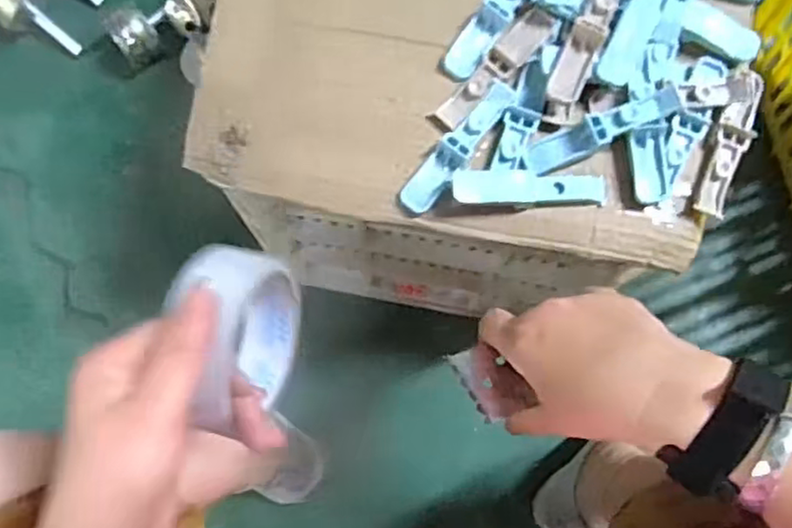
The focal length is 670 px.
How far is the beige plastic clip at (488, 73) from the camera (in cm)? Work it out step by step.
Edge pixels: (549, 14), (440, 128)
Real span ≈ 10.3 cm
Span in the image = √((549 - 440)² + (128 - 14)²) = 158 px
Distance = focal length · real span / span in the image = 670 · 10.3 / 158 = 43.7 cm
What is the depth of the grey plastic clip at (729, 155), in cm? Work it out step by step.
Edge pixels: (755, 72), (701, 221)
Real span ≈ 10.2 cm
Span in the image = √((755 - 701)² + (221 - 72)²) = 158 px
Distance = focal length · real span / span in the image = 670 · 10.2 / 158 = 43.3 cm
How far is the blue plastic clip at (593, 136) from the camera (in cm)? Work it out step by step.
Edge pixels: (527, 167), (679, 94)
Real span ≈ 10.6 cm
Span in the image = √((679 - 527)² + (167 - 94)²) = 169 px
Distance = focal length · real span / span in the image = 670 · 10.6 / 169 = 42.0 cm
